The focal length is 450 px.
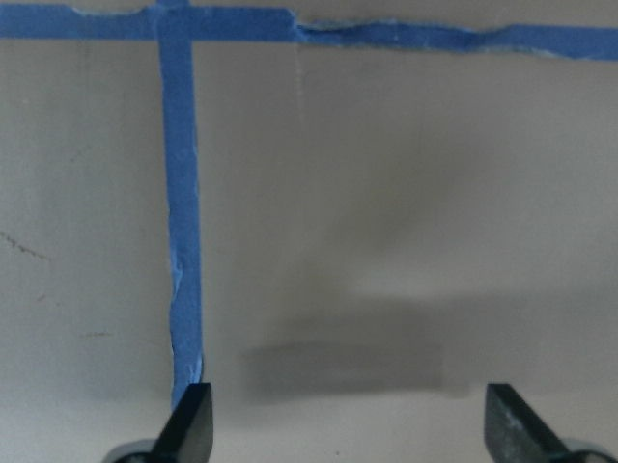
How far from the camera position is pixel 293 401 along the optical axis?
0.16 metres

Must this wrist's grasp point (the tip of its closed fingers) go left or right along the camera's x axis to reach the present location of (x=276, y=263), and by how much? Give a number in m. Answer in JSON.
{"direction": "left", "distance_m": 0.024}

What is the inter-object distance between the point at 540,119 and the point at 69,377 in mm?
183

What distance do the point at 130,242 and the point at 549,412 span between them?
0.16 m

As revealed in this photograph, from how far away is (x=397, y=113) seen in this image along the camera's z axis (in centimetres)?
14.6

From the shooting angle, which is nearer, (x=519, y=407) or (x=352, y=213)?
(x=519, y=407)

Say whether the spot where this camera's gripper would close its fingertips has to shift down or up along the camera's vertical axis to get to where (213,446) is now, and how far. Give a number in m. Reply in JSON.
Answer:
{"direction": "down", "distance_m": 0.020}

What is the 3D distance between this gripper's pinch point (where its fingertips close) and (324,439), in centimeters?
2.0

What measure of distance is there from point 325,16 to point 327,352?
0.11m

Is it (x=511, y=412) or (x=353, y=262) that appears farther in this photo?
(x=353, y=262)

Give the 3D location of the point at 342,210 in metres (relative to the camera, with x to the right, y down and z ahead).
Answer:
(0.010, -0.007, 0.150)

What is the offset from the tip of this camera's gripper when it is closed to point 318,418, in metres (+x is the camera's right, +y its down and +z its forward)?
(-0.010, 0.010, 0.002)

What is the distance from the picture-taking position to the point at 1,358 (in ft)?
0.50

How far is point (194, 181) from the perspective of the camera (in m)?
0.15

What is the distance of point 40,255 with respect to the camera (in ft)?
0.48

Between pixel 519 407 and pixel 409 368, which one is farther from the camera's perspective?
pixel 409 368

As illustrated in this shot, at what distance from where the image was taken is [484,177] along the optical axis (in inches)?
5.95

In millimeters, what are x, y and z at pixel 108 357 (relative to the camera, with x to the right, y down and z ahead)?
(-71, 44, 154)

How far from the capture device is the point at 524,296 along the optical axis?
6.27 inches

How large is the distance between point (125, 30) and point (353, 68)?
2.82 inches

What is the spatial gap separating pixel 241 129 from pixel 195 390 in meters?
0.08

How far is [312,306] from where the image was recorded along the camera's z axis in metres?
0.15

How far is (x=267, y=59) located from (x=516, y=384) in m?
0.14

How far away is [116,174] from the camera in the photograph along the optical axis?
144 mm

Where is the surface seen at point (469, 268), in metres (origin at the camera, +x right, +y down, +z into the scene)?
(0.055, 0.013, 0.156)
